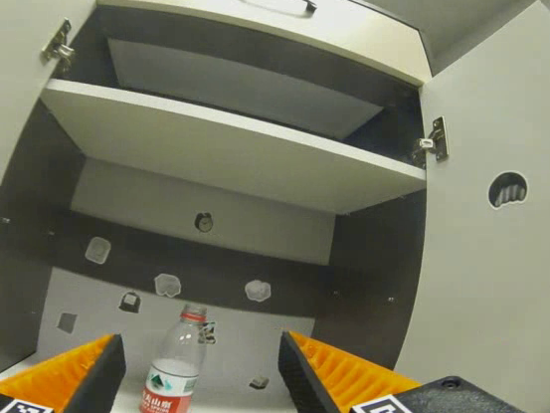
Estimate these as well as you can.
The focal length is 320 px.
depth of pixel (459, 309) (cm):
26.8
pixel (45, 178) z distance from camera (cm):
33.6
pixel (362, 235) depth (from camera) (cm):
51.3
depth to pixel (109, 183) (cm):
49.6
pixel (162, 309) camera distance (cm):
48.8
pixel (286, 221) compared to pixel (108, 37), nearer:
pixel (108, 37)
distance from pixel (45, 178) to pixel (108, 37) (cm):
26.0
